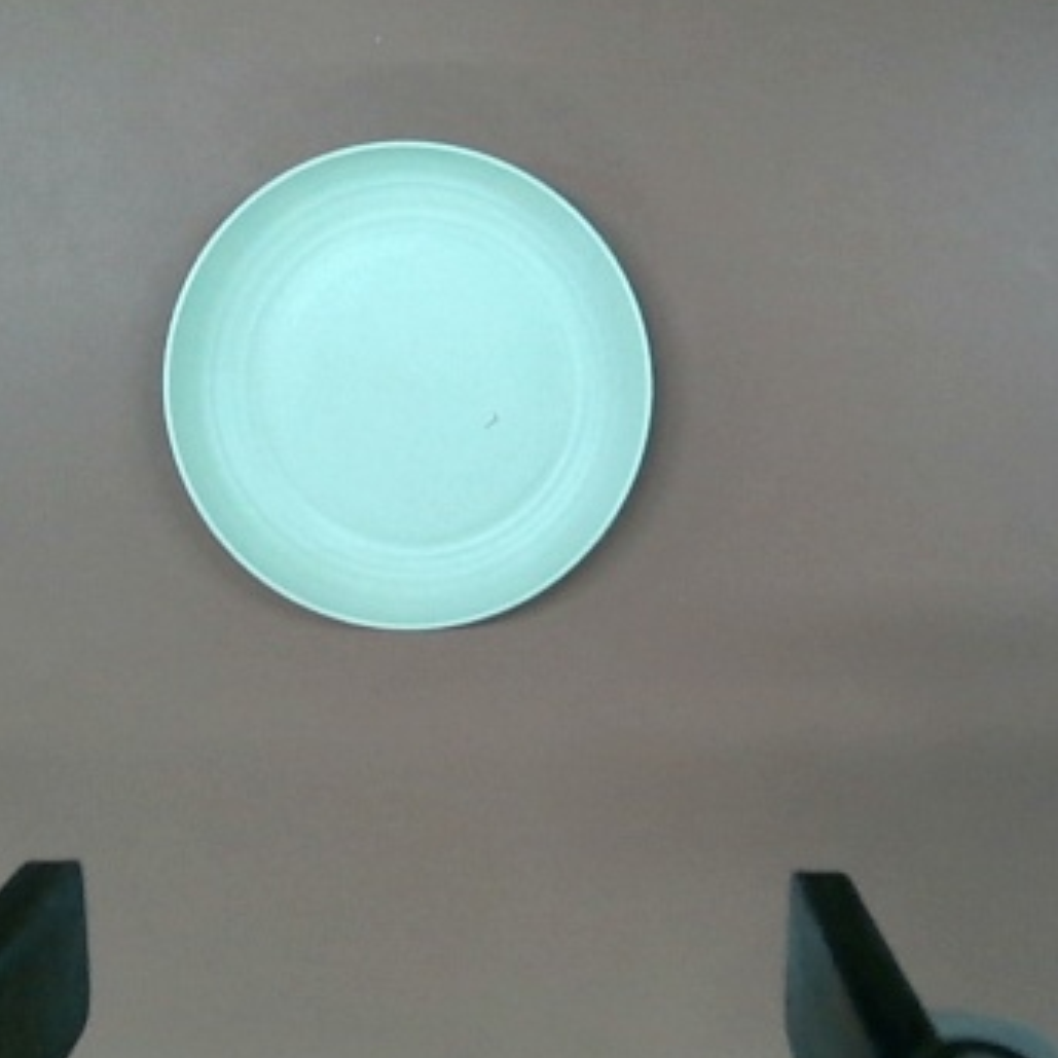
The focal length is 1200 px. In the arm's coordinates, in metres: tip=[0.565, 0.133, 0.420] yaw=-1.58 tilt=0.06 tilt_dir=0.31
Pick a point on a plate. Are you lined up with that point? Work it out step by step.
Plate: at (411, 374)
Spot straight below the gripper: (510, 531)
Offset right in the picture ≈ -0.046 m
Offset up in the picture ≈ 0.075 m
Picture right, in the arm's axes = (cos(yaw), sin(yaw)) = (cos(-1.58), sin(-1.58)) = (-0.009, -1.000)
Picture up, in the arm's axes = (-sin(yaw), cos(yaw)) = (1.000, -0.009)
Move = offset right × picture right + offset up × picture up = -0.046 × (-0.009, -1.000) + 0.075 × (1.000, -0.009) = (0.075, 0.045) m
Goal = tip + move = (0.565, 0.133) + (0.075, 0.045) = (0.640, 0.178) m
Distance to move = √(0.075² + 0.045²) = 0.087 m
Lined up (within 0.02 m)? 0.087 ≥ 0.02, so no
